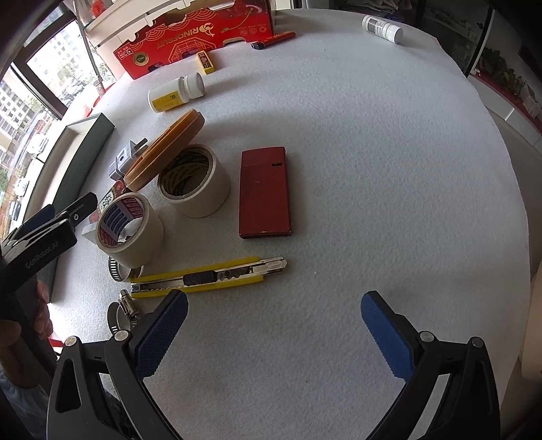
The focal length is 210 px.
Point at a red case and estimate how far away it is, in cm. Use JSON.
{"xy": [264, 206], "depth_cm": 13.7}
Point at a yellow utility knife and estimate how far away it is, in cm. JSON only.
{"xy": [237, 272], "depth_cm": 13.1}
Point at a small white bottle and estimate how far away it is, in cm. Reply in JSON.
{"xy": [173, 93], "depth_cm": 17.2}
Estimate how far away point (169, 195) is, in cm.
12.7
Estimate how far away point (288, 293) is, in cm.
12.9
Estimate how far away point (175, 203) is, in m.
0.13
